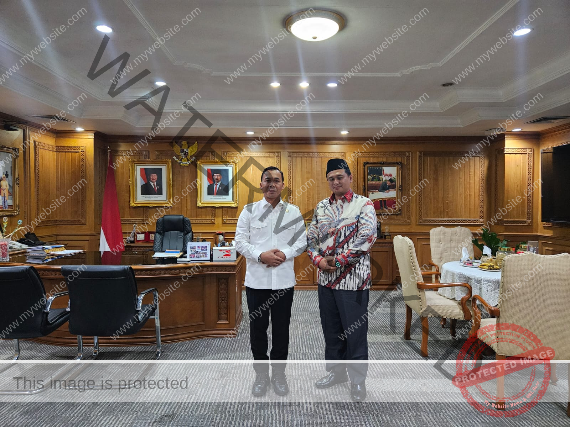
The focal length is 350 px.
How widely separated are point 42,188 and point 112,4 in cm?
404

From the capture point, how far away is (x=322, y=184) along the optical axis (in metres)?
6.39

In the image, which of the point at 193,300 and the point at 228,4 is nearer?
the point at 228,4

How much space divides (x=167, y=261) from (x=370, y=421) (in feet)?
7.84

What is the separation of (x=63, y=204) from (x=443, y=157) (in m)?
6.59

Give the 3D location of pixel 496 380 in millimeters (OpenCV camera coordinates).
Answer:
(1682, 1330, 2797)

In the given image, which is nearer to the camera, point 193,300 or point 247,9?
point 247,9

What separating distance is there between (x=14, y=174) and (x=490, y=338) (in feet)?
19.2

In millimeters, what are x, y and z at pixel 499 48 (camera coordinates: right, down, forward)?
(2005, -1548, 3283)

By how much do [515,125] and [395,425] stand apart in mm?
4981

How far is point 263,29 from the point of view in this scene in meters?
3.00

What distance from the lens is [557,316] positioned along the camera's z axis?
2.21 m

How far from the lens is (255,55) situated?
352 centimetres

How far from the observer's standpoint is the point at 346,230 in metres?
2.44

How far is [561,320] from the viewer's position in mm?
2209

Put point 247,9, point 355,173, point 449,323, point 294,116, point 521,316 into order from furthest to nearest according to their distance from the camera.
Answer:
point 355,173 → point 294,116 → point 449,323 → point 247,9 → point 521,316

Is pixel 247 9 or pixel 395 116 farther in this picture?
pixel 395 116

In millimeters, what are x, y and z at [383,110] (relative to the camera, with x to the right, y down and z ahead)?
(1439, -1502, 5109)

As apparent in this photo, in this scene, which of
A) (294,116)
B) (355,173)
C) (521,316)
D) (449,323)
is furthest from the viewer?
(355,173)

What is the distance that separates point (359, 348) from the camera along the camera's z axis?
243 centimetres

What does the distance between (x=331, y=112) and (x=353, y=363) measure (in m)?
3.79

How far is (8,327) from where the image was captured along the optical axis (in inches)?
105

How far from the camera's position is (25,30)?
2.94m
